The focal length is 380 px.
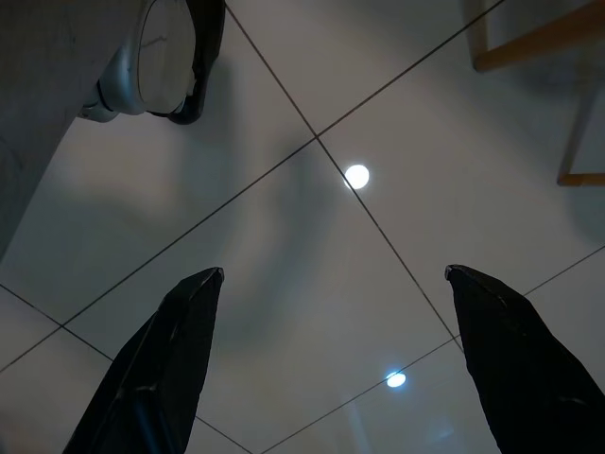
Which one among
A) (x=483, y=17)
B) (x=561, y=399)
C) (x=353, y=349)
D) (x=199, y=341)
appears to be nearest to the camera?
(x=561, y=399)

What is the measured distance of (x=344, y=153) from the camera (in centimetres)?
61.1

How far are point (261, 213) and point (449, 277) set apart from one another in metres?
0.527

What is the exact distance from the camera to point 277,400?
82.1 centimetres

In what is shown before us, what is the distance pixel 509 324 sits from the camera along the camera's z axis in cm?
8.1

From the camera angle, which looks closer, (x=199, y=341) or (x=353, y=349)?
(x=199, y=341)

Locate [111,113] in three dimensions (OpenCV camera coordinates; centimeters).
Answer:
(-11.9, -6.8, 24.0)

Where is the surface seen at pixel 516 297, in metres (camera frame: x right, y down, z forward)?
(0.050, 0.017, 0.088)

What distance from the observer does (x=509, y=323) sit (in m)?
0.081

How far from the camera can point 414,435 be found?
2.933 feet

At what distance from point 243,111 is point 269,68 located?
0.234 ft

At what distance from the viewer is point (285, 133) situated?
58.6cm

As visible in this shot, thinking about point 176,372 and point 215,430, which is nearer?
point 176,372

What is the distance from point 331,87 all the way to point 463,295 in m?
0.515

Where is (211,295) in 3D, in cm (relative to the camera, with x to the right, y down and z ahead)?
(-2.4, 2.0, 10.3)

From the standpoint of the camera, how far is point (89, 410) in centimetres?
6.4

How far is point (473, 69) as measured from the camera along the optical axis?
0.578 metres

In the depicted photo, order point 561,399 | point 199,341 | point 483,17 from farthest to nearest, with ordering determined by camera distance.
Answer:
point 483,17 → point 199,341 → point 561,399

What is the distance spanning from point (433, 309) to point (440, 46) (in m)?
0.486

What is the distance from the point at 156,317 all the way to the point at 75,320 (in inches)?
28.58

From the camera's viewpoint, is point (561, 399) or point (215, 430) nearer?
point (561, 399)

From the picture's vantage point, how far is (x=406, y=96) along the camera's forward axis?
585 mm
